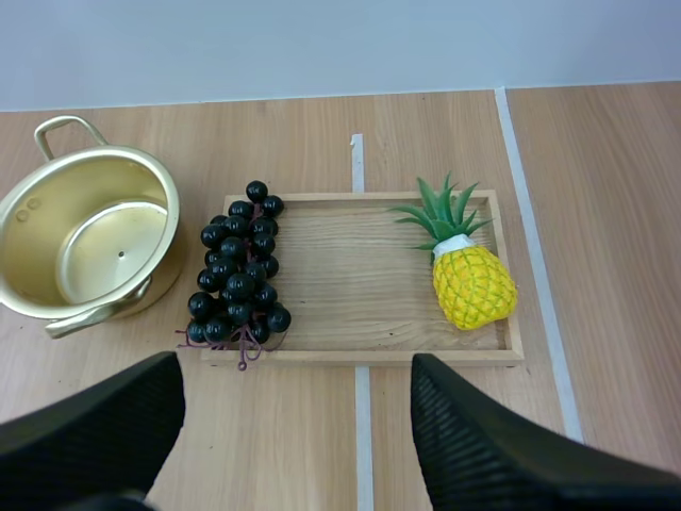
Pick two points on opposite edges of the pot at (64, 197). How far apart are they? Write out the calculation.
Physical span ≈ 16.2 cm
Edges: (43, 319), (136, 149)
Span in the image = √((136 - 43)² + (319 - 149)²) = 194 px
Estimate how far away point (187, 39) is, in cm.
41.4
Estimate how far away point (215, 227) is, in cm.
34.3
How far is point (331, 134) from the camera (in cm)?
45.8
